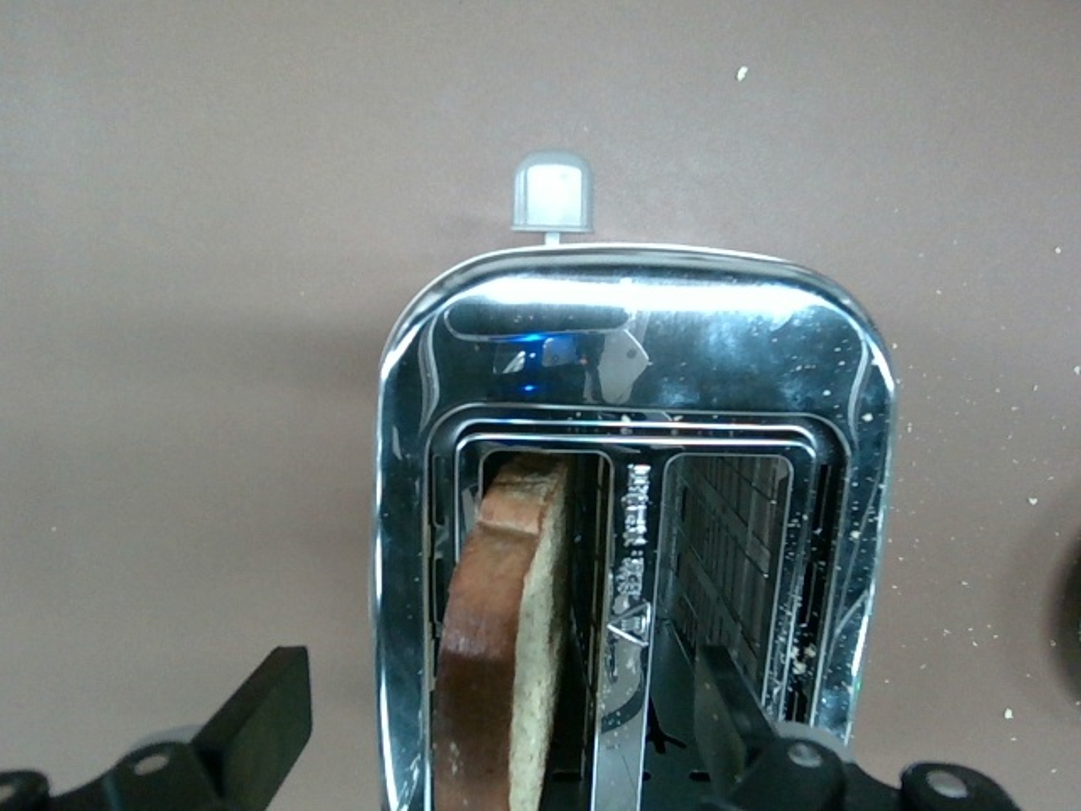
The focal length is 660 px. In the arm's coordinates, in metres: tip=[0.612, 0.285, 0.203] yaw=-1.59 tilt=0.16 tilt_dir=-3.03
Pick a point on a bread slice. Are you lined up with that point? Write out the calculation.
Bread slice: at (504, 620)
Where the gripper would land: (504, 660)
Error right in the picture: about 0.002 m
Error up in the picture: about 0.018 m
Picture right, in the arm's axes = (cos(yaw), sin(yaw)) = (cos(-1.59), sin(-1.59)) = (-0.019, -1.000)
Picture up, in the arm's axes = (-sin(yaw), cos(yaw)) = (1.000, -0.019)
Move = error right * picture right + error up * picture up = 0.002 * (-0.019, -1.000) + 0.018 * (1.000, -0.019) = (0.018, -0.002) m
Goal = tip + move = (0.612, 0.285) + (0.018, -0.002) = (0.630, 0.283) m
Distance to move = sqrt(0.018^2 + (-0.002)^2) = 0.018 m
Lined up (within 0.02 m)? 0.018 < 0.02, so yes
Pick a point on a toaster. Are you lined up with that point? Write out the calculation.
Toaster: at (711, 387)
Where the gripper would land: (504, 660)
Error right in the picture: about 0.058 m
Error up in the picture: about 0.063 m
Picture right, in the arm's axes = (cos(yaw), sin(yaw)) = (cos(-1.59), sin(-1.59)) = (-0.019, -1.000)
Picture up, in the arm's axes = (-sin(yaw), cos(yaw)) = (1.000, -0.019)
Move = error right * picture right + error up * picture up = 0.058 * (-0.019, -1.000) + 0.063 * (1.000, -0.019) = (0.062, -0.059) m
Goal = tip + move = (0.612, 0.285) + (0.062, -0.059) = (0.674, 0.226) m
Distance to move = sqrt(0.062^2 + (-0.059)^2) = 0.086 m
Lined up (within 0.02 m)? 0.086 >= 0.02, so no
